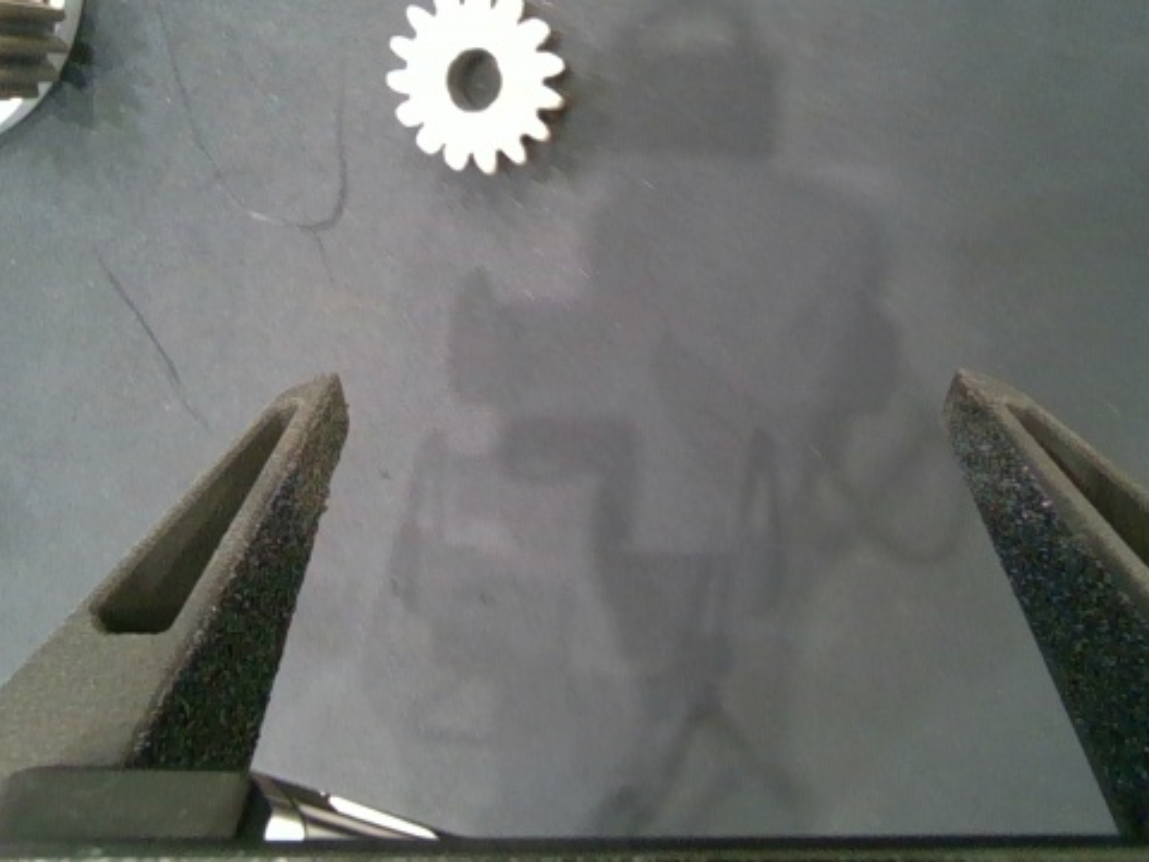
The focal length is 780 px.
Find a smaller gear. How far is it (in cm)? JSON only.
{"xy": [501, 44], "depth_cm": 18.7}
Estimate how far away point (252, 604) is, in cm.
9.0
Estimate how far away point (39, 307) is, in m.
0.249
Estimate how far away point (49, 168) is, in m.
0.230
